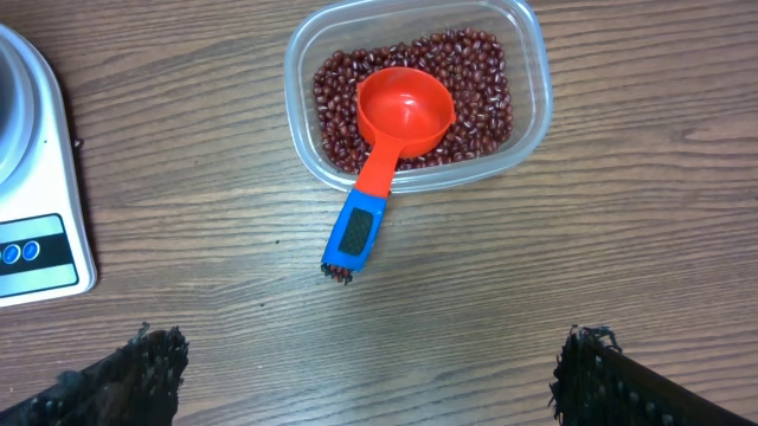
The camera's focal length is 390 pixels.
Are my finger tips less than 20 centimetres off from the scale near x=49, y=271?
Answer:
no
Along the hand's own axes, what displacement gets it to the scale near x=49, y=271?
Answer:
The gripper should go 24.7 centimetres to the left, 8.9 centimetres down and 16.8 centimetres forward.
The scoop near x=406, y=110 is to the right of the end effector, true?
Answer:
yes
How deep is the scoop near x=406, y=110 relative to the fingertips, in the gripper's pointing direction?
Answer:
It's 20.8 centimetres.
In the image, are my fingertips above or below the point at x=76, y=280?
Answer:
The fingertips appear below the point at x=76, y=280 in the image.
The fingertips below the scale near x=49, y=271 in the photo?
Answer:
Yes.
